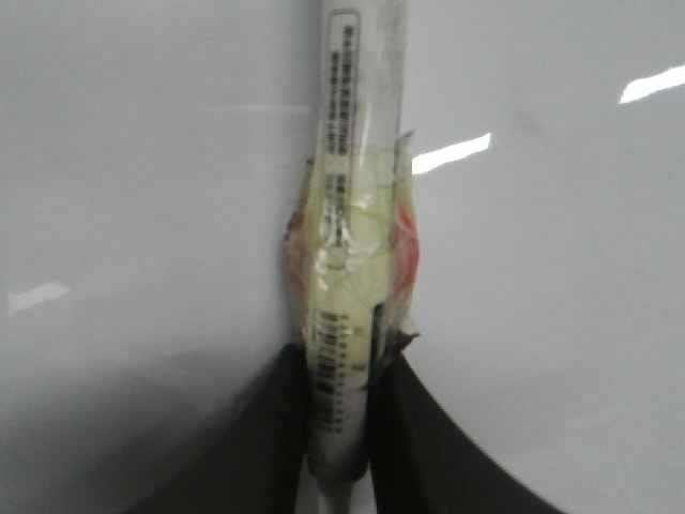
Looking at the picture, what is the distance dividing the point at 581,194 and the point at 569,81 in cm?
2.5

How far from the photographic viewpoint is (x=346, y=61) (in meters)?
0.089

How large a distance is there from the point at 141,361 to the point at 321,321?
4.7 cm

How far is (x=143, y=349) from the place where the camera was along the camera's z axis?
0.117 metres

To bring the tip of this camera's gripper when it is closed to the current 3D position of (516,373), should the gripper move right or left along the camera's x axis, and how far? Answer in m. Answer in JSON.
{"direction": "right", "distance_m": 0.042}

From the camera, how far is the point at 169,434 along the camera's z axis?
0.123 metres

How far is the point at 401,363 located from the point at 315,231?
0.032m

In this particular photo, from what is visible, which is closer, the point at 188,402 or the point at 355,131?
the point at 355,131

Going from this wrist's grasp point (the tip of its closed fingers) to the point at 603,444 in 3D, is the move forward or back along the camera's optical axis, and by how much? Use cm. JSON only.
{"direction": "forward", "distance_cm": 1.9}

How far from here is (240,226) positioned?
11.3 centimetres

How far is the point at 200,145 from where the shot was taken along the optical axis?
0.358 ft

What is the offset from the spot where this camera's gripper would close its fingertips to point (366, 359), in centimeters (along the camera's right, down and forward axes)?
(0.5, -1.0, -1.7)

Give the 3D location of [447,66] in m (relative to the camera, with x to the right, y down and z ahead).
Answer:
(0.022, -0.035, 0.111)

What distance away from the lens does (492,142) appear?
0.116m

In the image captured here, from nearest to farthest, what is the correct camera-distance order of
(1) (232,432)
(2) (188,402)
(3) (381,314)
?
(1) (232,432)
(3) (381,314)
(2) (188,402)

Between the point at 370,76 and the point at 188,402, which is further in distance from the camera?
the point at 188,402

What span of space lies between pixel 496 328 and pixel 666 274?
4.3 cm

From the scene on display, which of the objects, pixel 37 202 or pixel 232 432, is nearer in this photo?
pixel 232 432

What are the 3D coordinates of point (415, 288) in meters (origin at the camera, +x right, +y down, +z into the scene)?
(0.017, 0.012, 0.121)

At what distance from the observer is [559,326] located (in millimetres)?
127

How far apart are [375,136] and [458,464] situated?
53mm

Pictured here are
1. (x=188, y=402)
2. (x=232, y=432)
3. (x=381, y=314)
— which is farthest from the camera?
(x=188, y=402)

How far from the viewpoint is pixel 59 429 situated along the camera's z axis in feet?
0.389

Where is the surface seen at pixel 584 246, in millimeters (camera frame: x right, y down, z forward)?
(56, 3, 124)

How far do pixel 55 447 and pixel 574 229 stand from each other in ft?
0.418

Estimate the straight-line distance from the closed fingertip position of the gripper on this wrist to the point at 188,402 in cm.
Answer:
3.6

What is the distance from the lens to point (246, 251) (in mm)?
115
